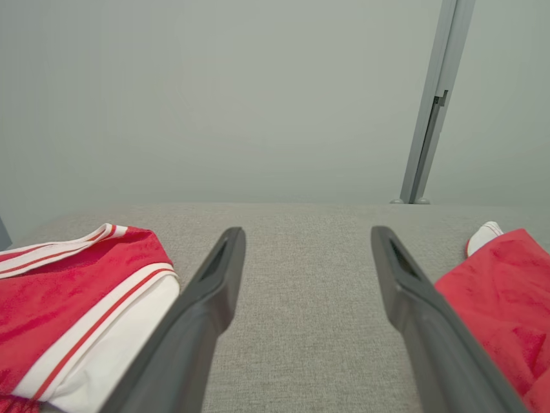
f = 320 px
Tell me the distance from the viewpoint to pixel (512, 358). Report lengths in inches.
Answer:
5.9 in.
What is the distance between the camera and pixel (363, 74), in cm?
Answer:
That's 62.4 cm.
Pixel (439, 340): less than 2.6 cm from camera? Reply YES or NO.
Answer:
NO
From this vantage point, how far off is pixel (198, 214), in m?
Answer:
That's 0.432 m.
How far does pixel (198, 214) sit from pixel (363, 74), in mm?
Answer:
Around 438 mm, point to point.
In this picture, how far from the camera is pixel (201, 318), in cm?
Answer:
Roughly 7.4 cm from the viewpoint.
